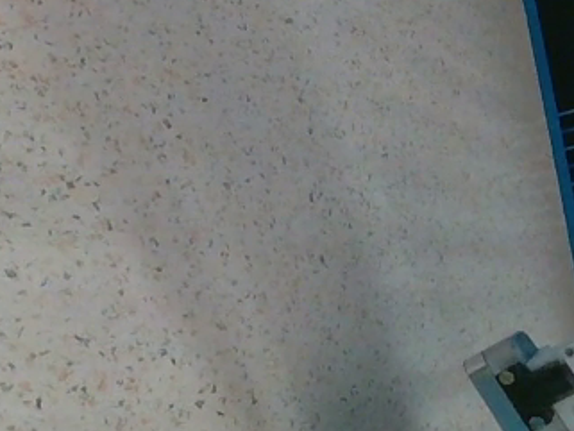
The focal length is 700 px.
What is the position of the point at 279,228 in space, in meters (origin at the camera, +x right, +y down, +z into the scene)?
(-0.004, 0.006, 0.332)

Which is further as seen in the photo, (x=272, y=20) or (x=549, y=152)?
(x=549, y=152)

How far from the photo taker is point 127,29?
11.00 inches

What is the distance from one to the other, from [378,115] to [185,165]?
174 mm

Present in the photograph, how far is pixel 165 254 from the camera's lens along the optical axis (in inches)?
10.64

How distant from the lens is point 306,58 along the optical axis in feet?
1.25

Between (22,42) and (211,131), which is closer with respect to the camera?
(22,42)

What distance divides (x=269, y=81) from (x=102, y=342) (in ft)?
0.55

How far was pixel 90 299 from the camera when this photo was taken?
0.24 meters

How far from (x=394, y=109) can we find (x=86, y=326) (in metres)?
0.27

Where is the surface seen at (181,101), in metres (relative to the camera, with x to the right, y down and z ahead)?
(-0.046, -0.049, 0.296)

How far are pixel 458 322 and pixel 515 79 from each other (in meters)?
0.28

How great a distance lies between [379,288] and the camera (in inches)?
15.36

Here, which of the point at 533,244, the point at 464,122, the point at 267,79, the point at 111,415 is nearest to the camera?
the point at 111,415

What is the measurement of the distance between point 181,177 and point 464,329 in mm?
250

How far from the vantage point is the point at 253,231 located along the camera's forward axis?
0.32m

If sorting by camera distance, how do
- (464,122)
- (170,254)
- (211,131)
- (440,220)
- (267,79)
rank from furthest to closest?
(464,122) → (440,220) → (267,79) → (211,131) → (170,254)

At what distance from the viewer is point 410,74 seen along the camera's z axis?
0.48 metres

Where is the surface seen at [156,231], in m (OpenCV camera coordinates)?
(-0.051, 0.006, 0.269)

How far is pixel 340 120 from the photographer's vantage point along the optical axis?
1.294 ft

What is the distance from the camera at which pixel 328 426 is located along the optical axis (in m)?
0.33

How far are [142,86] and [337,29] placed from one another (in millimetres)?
170

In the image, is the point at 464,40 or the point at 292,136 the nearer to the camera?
the point at 292,136
